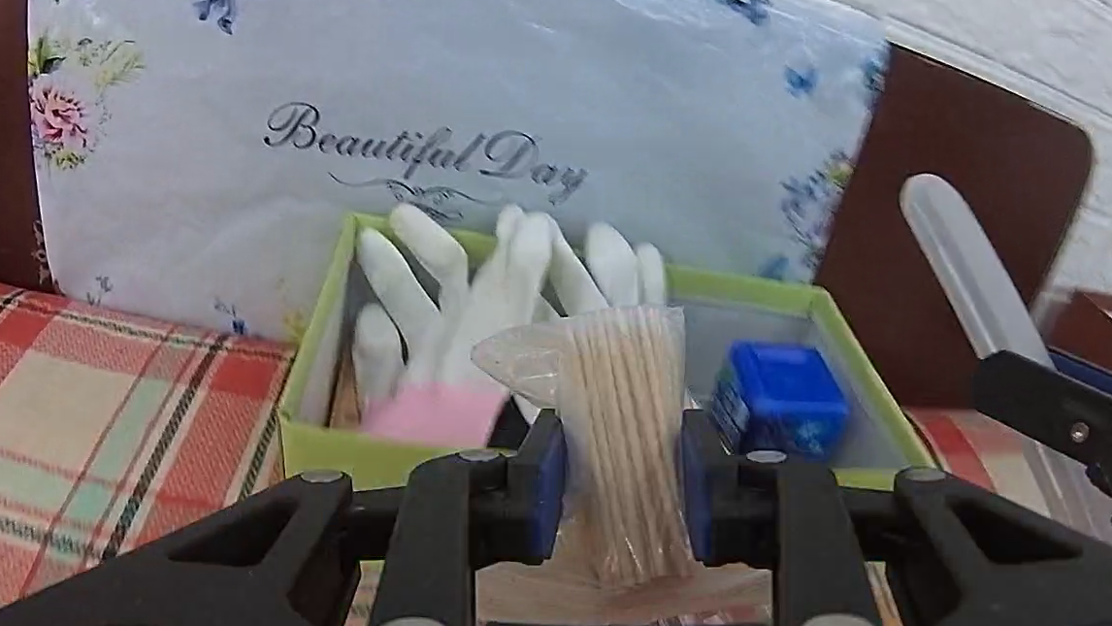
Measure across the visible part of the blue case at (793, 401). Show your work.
True size ≈ 7.1 cm
Edges: (713, 394), (849, 406)
Size in pixels = √((849 − 713)² + (406 − 394)²) = 137 px
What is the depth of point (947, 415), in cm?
49.5
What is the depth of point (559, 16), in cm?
34.3
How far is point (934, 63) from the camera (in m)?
0.392
